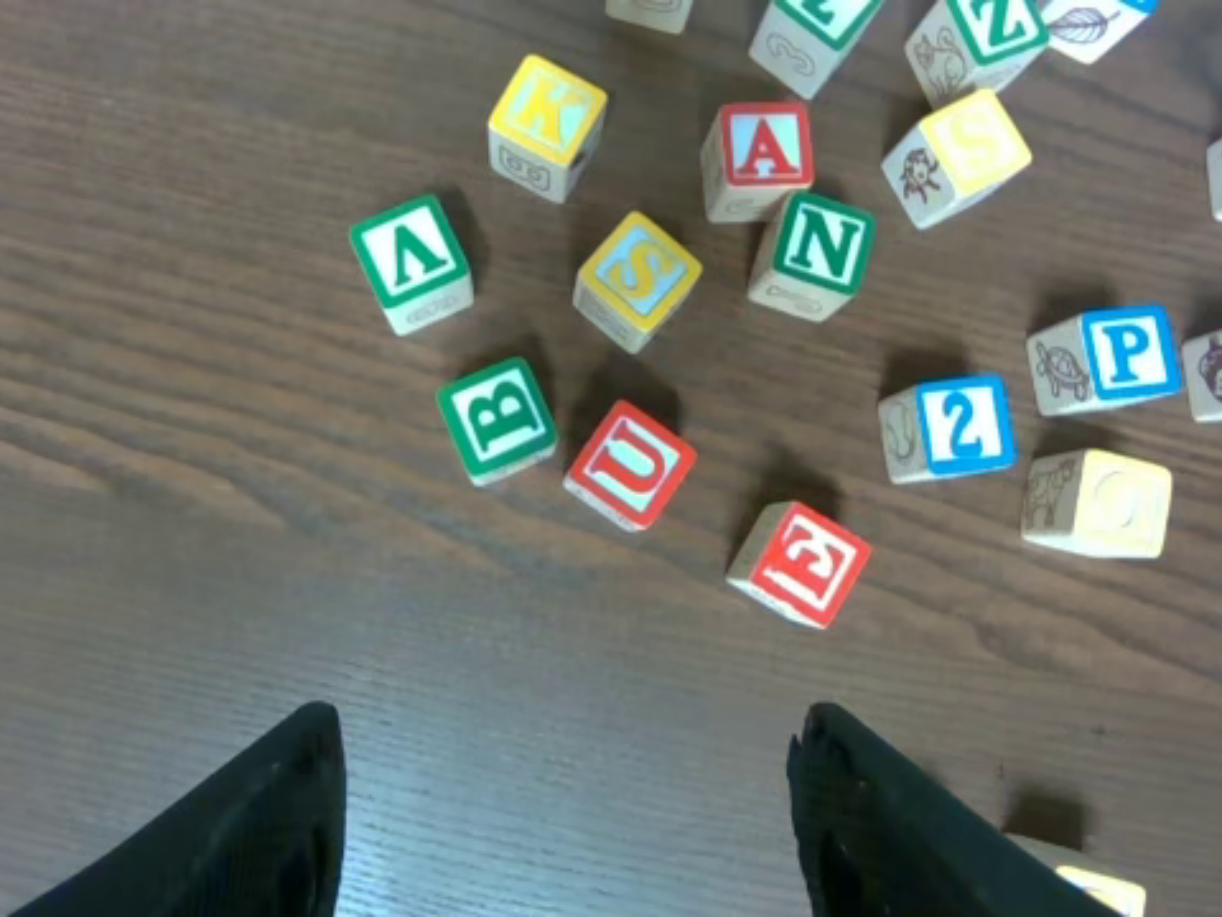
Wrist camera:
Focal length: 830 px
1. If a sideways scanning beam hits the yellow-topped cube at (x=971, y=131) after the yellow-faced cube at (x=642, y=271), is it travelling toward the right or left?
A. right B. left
A
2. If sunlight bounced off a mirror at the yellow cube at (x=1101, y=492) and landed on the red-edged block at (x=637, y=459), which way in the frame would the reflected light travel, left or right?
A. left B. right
A
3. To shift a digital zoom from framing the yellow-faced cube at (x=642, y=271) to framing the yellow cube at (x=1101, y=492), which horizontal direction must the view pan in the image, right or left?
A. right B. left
A
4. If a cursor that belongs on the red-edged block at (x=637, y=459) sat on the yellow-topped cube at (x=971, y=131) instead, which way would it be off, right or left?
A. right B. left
A
